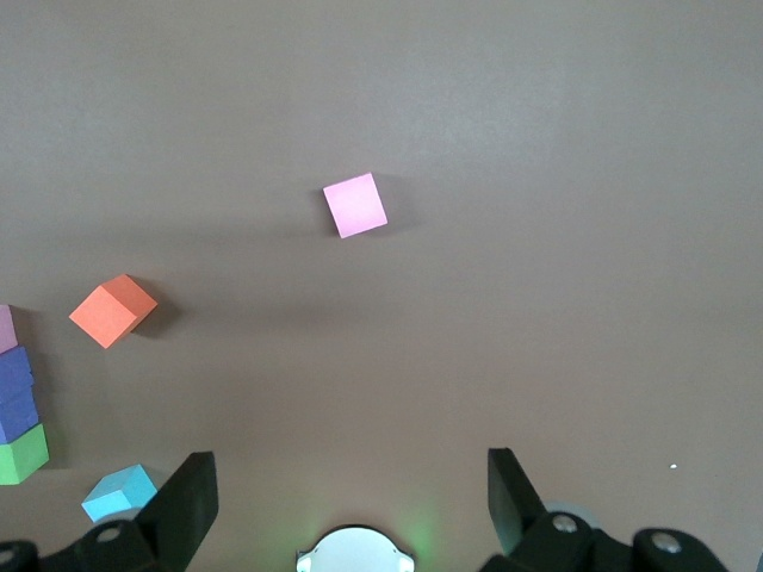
If the gripper ignored the item closer to the image's top edge, which of the green block @ x=22, y=455 or the pink block @ x=353, y=199 would it pick? the green block
Of the pink block @ x=353, y=199 and the purple block @ x=19, y=417, how many sit further left in the photo than the purple block @ x=19, y=417: none or one? none
If a crop mistakenly cut the green block @ x=22, y=455 out of the photo, which half was kept, left or right? right
If this photo were rotated 90 degrees clockwise, would the green block @ x=22, y=455 be above or below the pink block @ x=353, y=199? above
